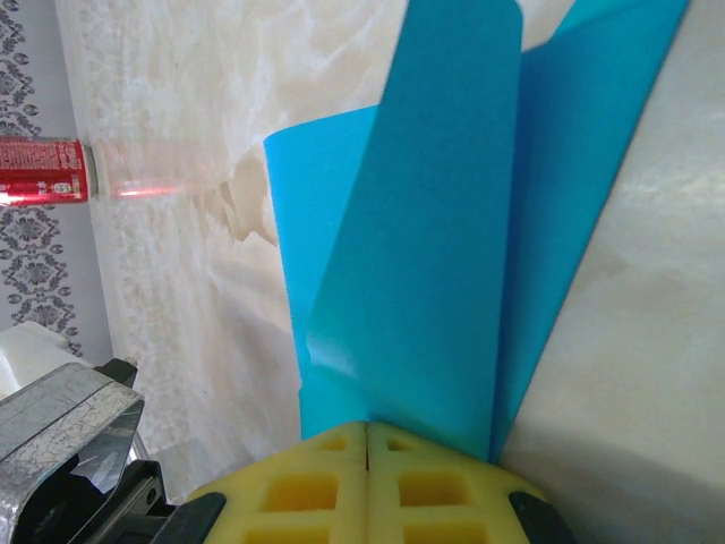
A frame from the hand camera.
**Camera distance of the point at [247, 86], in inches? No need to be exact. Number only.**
5

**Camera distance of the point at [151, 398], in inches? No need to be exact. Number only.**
15

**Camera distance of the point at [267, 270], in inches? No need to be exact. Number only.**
5

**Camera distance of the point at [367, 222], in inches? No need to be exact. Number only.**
3

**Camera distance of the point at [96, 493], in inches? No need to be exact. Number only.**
6

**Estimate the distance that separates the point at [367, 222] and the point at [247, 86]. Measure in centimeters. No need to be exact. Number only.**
7

